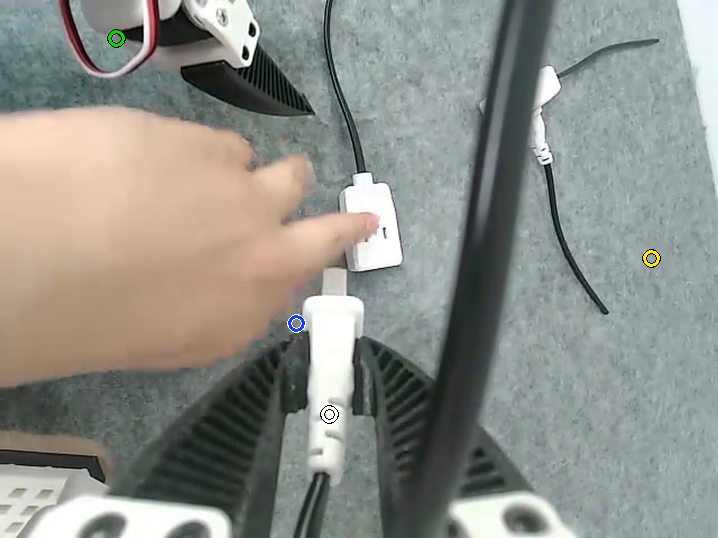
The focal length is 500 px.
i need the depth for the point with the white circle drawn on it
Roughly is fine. The point with the white circle drawn on it lies at roughly 126mm from the camera.
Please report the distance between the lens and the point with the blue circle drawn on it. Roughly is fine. The camera sees the point with the blue circle drawn on it at a depth of 289mm.
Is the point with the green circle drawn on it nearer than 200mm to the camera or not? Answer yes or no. No
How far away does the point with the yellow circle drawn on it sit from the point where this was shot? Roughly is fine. Seen from the camera, the point with the yellow circle drawn on it lies at a depth of 399mm.
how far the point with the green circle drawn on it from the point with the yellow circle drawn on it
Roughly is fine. In the real scene, the point with the green circle drawn on it and the point with the yellow circle drawn on it are separated by 392mm, point to point.
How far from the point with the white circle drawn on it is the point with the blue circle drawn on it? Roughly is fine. Straight-line distance, the point with the blue circle drawn on it to the point with the white circle drawn on it: 166mm.
